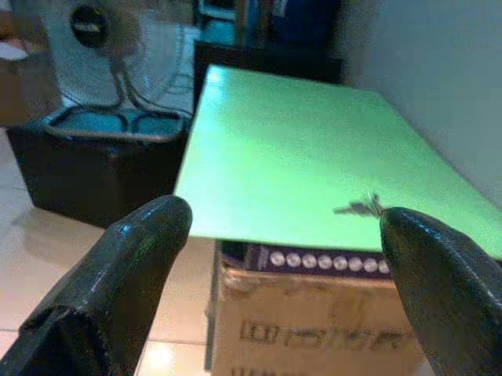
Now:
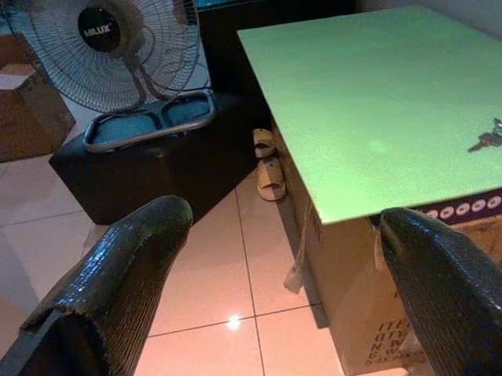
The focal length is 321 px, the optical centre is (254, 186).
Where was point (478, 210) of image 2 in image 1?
[326, 268]
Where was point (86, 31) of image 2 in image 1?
[76, 25]
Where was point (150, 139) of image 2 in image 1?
[109, 138]
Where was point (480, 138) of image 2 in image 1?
[351, 205]
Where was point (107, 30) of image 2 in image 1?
[96, 30]
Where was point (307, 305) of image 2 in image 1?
[203, 342]
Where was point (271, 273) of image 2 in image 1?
[182, 300]
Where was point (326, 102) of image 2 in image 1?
[246, 141]
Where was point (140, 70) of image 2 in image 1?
[123, 75]
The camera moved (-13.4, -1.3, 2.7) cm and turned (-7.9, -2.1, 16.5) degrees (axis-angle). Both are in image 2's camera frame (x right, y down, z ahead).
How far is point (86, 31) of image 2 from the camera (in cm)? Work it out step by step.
In image 1: (76, 25)
Lens distortion: small
Without the rotation = (76, 25) rotated by (7.9, 2.1, -16.5) degrees = (33, 31)
Disparity in x = 33 − 86 = -53 px
Pixels from centre = 33 − 254 = -221 px
Depth = (focal length × move right − pixels from centre × move ahead) / disparity = (321 × (-13.4) − (-221) × 2.7) / (-53) = (-4301.4 − (-596.7)) / (-53) = -3704.7 / (-53) = 69.9 cm
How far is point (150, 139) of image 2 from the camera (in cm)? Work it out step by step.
In image 1: (109, 138)
Lens distortion: small
Without the rotation = (109, 138) rotated by (7.9, 2.1, -16.5) degrees = (106, 136)
Disparity in x = 106 − 150 = -44 px
Pixels from centre = 106 − 254 = -148 px
Depth = (focal length × move right − pixels from centre × move ahead) / disparity = (321 × (-13.4) − (-148) × 2.7) / (-44) = (-4301.4 − (-399.6)) / (-44) = -3901.8 / (-44) = 88.7 cm
